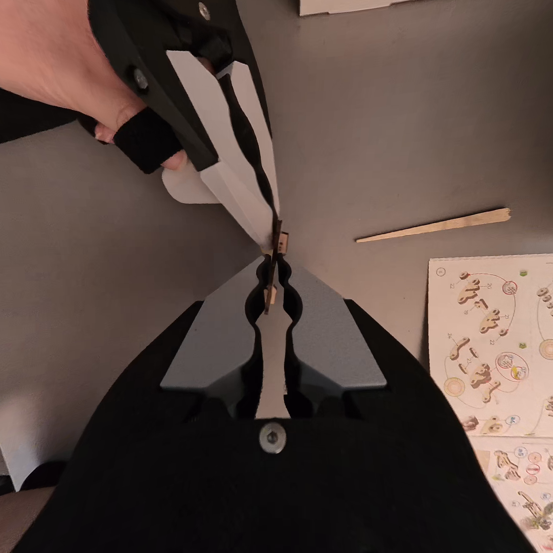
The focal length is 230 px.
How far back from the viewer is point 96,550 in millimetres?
37

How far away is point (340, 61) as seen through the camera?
156 mm

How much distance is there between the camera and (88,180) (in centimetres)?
18.4

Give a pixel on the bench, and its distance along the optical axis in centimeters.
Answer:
(389, 119), 16.0 centimeters

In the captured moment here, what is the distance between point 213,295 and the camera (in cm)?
10.0

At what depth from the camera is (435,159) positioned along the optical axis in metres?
0.162

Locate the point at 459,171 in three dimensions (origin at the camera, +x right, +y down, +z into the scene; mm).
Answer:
(128, -73, 162)

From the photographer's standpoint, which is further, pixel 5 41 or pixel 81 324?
pixel 81 324

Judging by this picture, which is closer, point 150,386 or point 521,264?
point 150,386

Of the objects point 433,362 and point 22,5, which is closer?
point 22,5

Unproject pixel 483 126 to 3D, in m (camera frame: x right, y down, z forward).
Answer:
(0.139, -0.101, 0.156)

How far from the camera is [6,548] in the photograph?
19.1 centimetres

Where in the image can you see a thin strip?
(271, 287)

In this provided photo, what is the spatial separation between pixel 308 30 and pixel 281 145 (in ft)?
0.235

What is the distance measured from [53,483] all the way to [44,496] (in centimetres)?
1.0

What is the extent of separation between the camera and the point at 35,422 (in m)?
0.232

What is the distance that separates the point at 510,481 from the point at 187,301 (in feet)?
1.030

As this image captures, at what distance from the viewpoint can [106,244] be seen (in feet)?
0.633
